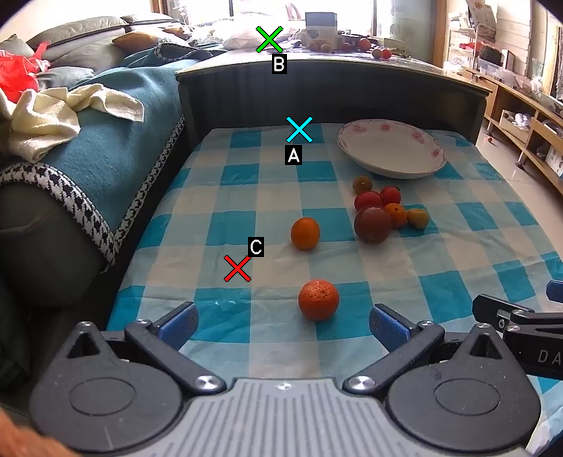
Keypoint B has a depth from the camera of 80 cm.
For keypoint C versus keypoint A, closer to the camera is keypoint C.
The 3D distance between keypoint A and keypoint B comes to 69 cm.
